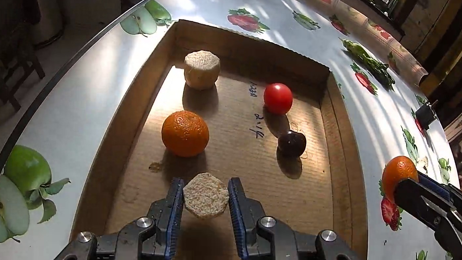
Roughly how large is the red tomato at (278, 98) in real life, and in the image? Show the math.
True size: about 2.9 cm
Opposite edges: (278, 83), (278, 114)
Apparent size = 114 - 83 = 31 px
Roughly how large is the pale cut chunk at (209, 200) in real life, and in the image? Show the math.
True size: about 2.6 cm
Opposite edges: (190, 181), (222, 213)
Apparent size = sqrt((222 - 190)^2 + (213 - 181)^2) = 45 px
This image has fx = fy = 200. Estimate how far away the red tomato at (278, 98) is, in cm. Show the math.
Distance from the camera = focal length * true size / apparent size = 200 * 2.9 / 31 = 18.7 cm
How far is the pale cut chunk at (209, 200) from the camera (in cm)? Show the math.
Distance from the camera = focal length * true size / apparent size = 200 * 2.6 / 45 = 11.6 cm
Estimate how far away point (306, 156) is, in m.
0.179
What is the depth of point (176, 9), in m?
0.272
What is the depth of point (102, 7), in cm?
122.9
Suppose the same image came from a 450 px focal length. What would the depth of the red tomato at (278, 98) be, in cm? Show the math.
Distance from the camera = focal length * true size / apparent size = 450 * 2.9 / 31 = 42.1 cm
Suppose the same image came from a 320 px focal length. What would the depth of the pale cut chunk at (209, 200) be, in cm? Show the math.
Distance from the camera = focal length * true size / apparent size = 320 * 2.6 / 45 = 18.5 cm
